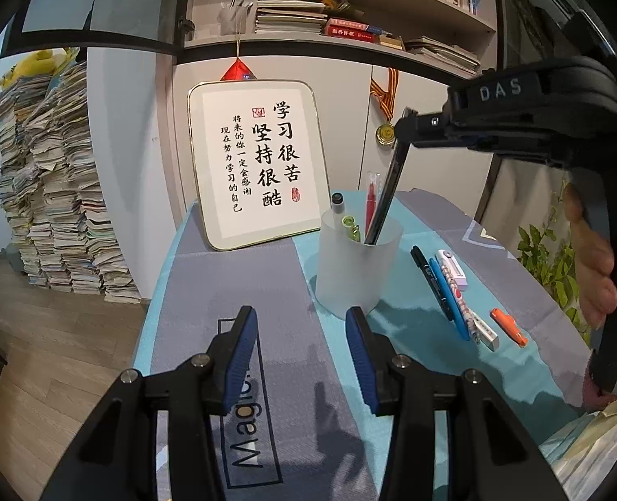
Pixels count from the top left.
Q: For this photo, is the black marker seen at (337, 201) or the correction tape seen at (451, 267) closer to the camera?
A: The black marker, I think.
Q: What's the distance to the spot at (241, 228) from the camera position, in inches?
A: Around 13.0 in.
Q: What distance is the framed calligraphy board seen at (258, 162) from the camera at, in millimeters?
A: 326 mm.
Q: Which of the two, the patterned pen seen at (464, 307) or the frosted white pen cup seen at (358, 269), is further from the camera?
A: The patterned pen sits farther back.
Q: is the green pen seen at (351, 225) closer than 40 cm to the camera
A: yes
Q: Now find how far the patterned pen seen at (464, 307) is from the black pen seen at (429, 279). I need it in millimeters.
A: Straight line: 67 mm.
